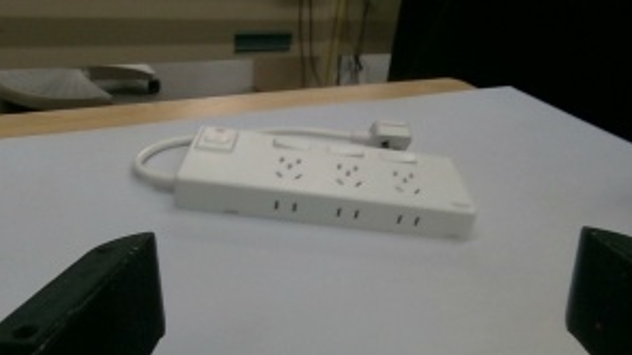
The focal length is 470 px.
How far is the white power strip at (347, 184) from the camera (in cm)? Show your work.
True size ≈ 20.9 cm
Endpoints: (184, 165), (472, 200)
Size in pixels = √((472 − 184)² + (200 − 165)²) = 290 px
Distance from the camera = focal length × true size ÷ size in pixels = 470 × 20.9 ÷ 290 = 33.9 cm
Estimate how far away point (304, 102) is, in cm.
58.1
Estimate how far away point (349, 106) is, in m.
0.528
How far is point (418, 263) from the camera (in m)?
0.313
